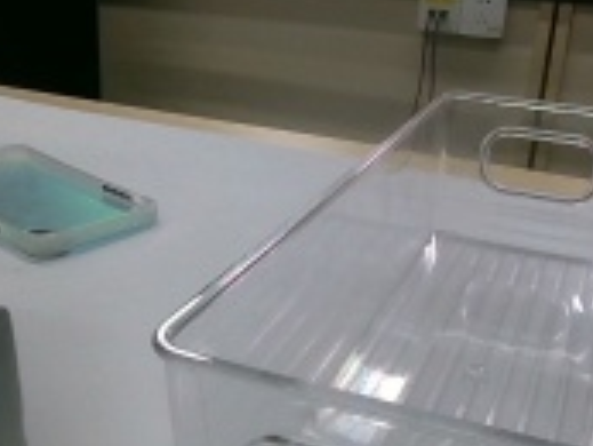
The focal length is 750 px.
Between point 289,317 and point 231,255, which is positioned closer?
point 289,317

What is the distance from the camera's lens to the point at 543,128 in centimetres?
34.6

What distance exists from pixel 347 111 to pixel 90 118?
1.142 meters

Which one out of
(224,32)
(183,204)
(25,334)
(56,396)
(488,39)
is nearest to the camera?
(56,396)

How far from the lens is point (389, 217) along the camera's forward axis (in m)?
0.293

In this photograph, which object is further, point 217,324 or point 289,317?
point 289,317

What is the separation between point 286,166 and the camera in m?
0.477

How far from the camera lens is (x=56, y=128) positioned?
21.53 inches

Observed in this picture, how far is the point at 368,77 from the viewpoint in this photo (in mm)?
1624

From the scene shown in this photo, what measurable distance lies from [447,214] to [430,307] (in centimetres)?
7.8

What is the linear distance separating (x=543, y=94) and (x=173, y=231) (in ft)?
4.257

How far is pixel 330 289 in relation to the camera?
244 millimetres

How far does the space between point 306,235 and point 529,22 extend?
1.401m

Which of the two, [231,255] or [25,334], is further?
[231,255]

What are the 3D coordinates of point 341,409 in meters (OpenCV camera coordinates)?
(0.008, 0.034, 0.134)

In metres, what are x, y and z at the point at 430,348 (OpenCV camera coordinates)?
(0.051, 0.048, 0.280)

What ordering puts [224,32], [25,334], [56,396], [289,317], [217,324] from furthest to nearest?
[224,32], [25,334], [56,396], [289,317], [217,324]

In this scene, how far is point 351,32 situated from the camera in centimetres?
160.6

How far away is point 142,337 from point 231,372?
0.151 meters

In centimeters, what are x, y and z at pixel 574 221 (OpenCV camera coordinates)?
(13.2, -0.1, 35.0)

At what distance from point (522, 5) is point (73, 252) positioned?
1.320 meters

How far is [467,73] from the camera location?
5.093ft

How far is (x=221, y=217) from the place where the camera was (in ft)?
1.316
